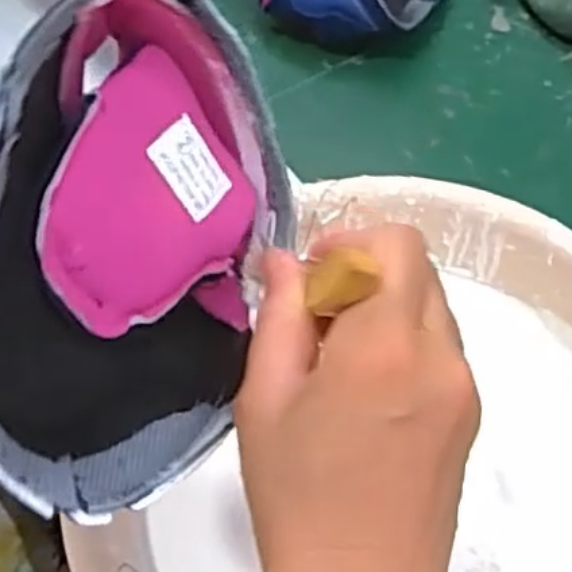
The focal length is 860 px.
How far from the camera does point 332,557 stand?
0.244 metres

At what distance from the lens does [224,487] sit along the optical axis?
0.450m

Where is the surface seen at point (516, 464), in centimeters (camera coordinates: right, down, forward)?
(12.8, 9.9, 46.1)

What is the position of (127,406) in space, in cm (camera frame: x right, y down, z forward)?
(-5.4, 4.2, 30.4)

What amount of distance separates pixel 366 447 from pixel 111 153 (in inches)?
5.43

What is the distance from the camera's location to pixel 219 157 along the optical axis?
34.4 centimetres

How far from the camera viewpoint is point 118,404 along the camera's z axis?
302 mm

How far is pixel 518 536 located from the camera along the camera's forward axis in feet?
1.430

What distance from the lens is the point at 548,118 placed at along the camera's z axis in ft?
2.373

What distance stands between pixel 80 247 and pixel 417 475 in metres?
0.137

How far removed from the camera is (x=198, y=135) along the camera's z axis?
0.336m

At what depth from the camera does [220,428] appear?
1.065 feet

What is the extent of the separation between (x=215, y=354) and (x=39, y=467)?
108mm

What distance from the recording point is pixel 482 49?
77.5cm

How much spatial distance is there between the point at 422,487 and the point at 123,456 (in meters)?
0.104

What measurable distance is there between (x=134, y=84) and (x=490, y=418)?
276mm

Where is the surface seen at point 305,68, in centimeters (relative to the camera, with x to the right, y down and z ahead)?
(1.9, -18.4, 74.7)

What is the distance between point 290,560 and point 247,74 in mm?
185
